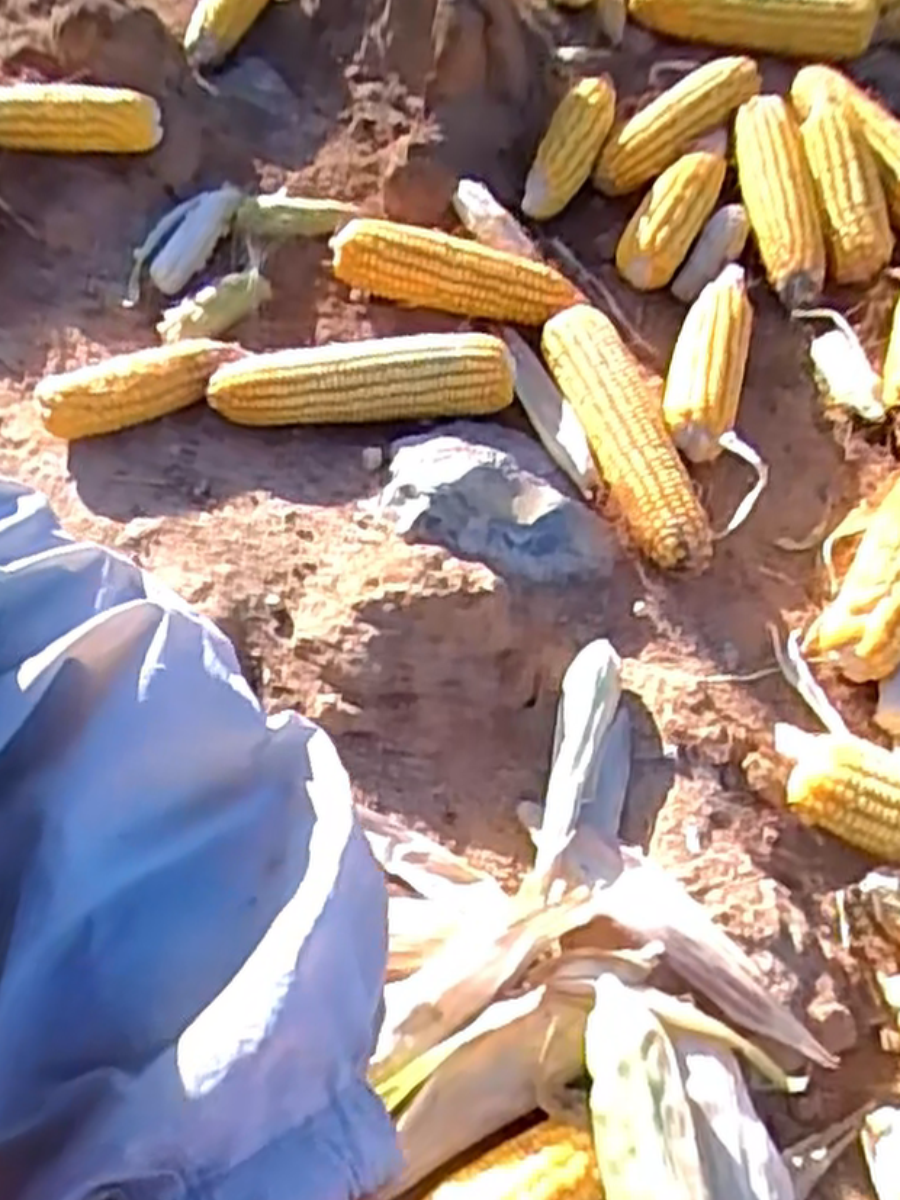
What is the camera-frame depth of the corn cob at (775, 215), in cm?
86.8
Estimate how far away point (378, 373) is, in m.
0.67
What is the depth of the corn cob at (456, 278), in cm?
74.9
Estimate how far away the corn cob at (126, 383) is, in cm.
69.2
